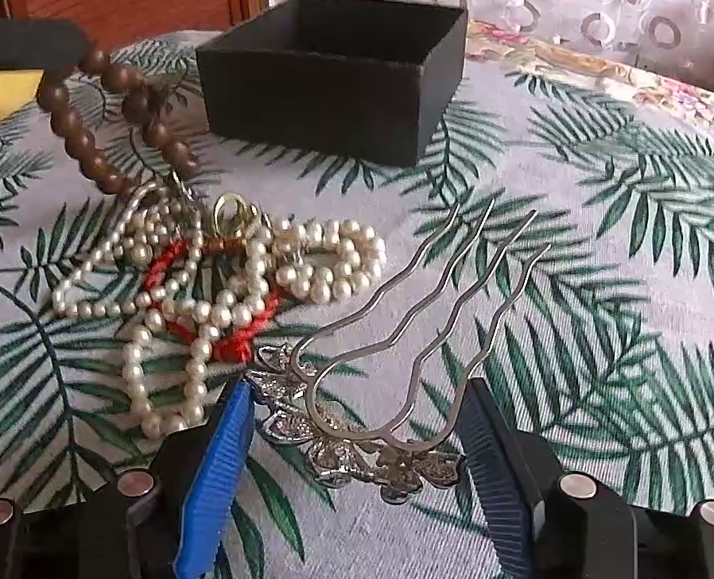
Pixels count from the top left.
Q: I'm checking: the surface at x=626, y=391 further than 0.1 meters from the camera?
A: Yes
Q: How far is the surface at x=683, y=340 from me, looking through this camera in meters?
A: 0.163 meters
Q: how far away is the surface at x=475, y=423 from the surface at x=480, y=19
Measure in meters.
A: 2.154 meters
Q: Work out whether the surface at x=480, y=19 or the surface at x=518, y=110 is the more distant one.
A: The surface at x=480, y=19
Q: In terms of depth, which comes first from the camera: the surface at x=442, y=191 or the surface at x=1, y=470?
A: The surface at x=1, y=470
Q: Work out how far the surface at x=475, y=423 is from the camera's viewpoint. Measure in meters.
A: 0.107 meters
